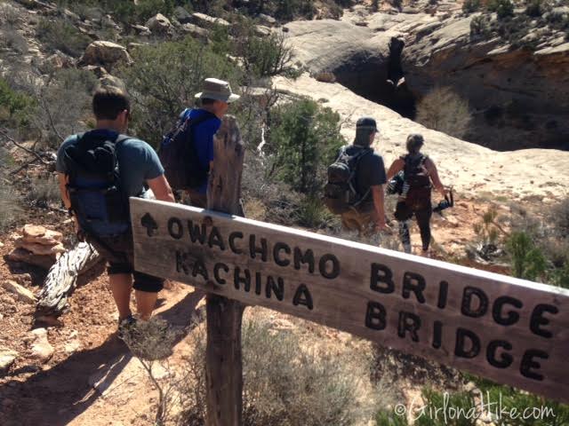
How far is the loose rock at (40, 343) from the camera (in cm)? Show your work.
Endpoints: (42, 327), (42, 359)
Real span: about 20.1 cm
Apparent span = 359 - 327 = 32 px
Focal length: about 560 px
Distance from the camera = focal length * real span / apparent span = 560 * 20.1 / 32 = 351.8 cm
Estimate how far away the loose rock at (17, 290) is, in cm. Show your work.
Endpoints: (4, 281), (35, 301)
Real span: about 25.9 cm
Apparent span = sqrt((35 - 4)^2 + (301 - 281)^2) = 37 px
Distance from the camera = focal length * real span / apparent span = 560 * 25.9 / 37 = 392.0 cm
